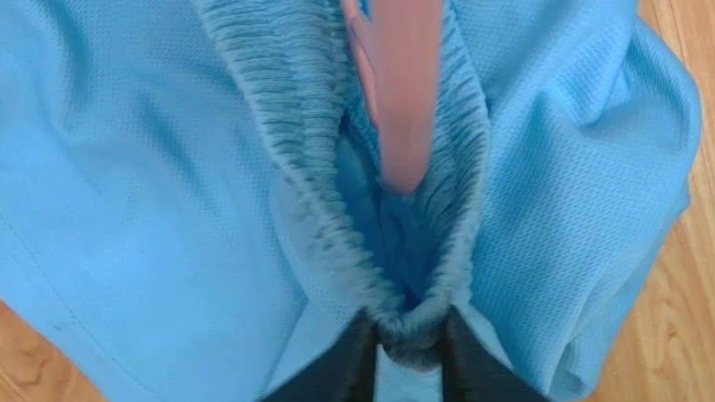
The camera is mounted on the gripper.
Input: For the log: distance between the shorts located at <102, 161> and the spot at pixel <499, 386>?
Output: about 0.203 m
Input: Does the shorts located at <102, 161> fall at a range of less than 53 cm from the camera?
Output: yes
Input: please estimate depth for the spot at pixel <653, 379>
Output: about 0.231 m
